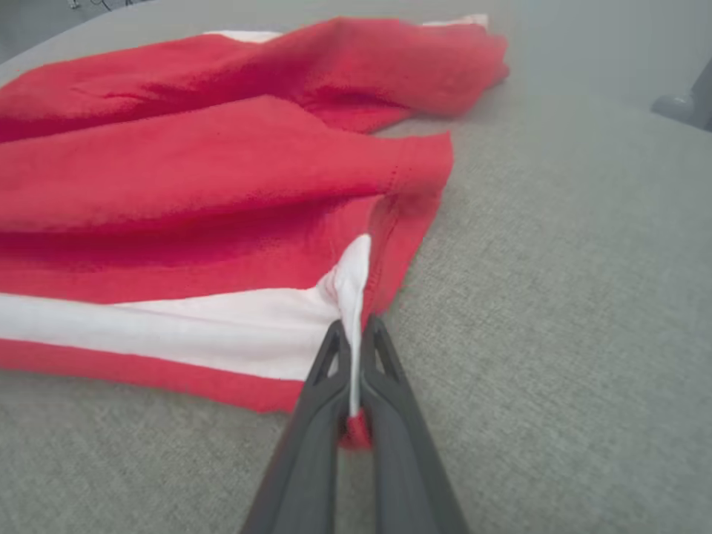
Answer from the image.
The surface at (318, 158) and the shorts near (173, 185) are 5.0 cm apart.
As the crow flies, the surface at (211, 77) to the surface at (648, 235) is 18.7 cm.
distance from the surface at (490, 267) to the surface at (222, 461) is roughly 10.8 cm
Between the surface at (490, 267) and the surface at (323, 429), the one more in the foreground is the surface at (323, 429).
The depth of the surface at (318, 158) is 13.1 cm.
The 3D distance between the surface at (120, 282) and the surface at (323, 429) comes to 10.7 cm.
